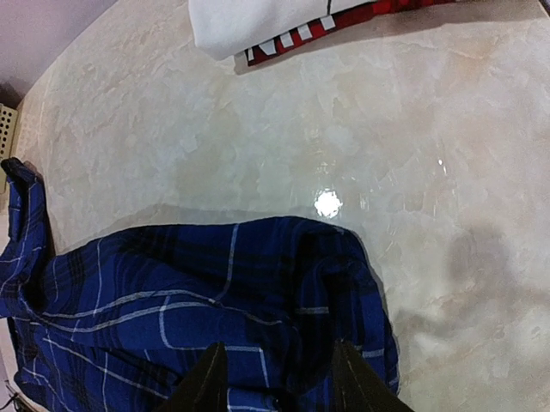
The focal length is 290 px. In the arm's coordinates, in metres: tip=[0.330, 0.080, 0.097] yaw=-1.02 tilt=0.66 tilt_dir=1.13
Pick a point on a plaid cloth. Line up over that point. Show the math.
Plaid cloth: at (115, 317)
Spot straight below the gripper: (327, 310)
Gap right in the picture ≈ -0.158 m
Gap up in the picture ≈ -0.020 m
Picture right, in the arm's axes = (cos(yaw), sin(yaw)) = (cos(-1.02), sin(-1.02)) = (0.523, -0.852)
Picture up, in the arm's axes = (-sin(yaw), cos(yaw)) = (0.852, 0.523)
Move = gap right * picture right + gap up * picture up = -0.158 * (0.523, -0.852) + (-0.020) * (0.852, 0.523) = (-0.100, 0.124) m
Target = tip + move = (0.330, 0.080) + (-0.100, 0.124) = (0.230, 0.204) m
Length of the move = sqrt((-0.100)^2 + 0.124^2) = 0.159 m
Lined up before moving (within 0.02 m)? 0.159 >= 0.02, so no
